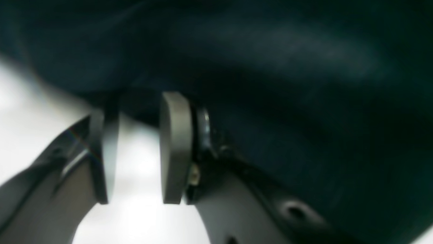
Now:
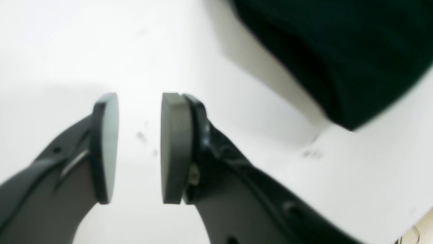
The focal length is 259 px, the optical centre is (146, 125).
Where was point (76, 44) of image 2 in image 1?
out of view
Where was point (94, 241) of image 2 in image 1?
out of view
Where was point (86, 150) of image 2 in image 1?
on the gripper
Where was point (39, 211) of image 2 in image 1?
on the gripper
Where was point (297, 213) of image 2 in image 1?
on the gripper
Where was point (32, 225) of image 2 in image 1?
on the gripper
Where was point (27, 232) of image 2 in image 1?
on the gripper
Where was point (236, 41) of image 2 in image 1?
hidden
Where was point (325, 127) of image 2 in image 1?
out of view
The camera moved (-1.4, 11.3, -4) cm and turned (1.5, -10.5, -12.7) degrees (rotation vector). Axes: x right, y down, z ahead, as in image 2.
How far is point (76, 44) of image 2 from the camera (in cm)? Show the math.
Match in image 1: out of view, so can't triangulate
Estimated depth ≈ 19.3 cm
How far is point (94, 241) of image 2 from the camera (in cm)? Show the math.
Match in image 1: out of view, so can't triangulate
Estimated depth ≈ 22.3 cm
